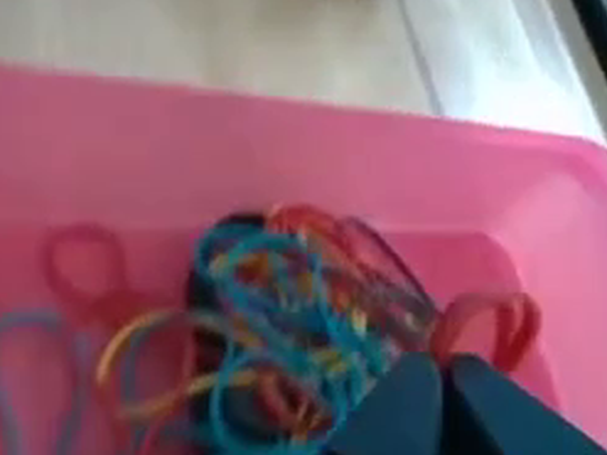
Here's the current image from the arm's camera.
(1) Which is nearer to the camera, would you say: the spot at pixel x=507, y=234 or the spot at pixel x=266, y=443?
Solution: The spot at pixel x=266, y=443
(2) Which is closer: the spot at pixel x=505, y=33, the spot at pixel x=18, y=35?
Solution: The spot at pixel x=18, y=35
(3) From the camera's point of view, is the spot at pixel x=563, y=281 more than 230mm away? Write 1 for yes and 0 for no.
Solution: 1
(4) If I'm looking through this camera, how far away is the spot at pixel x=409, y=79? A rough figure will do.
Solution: 387mm
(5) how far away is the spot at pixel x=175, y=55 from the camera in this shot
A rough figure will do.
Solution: 333mm
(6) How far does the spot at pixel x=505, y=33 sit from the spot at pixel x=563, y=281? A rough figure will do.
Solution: 169mm
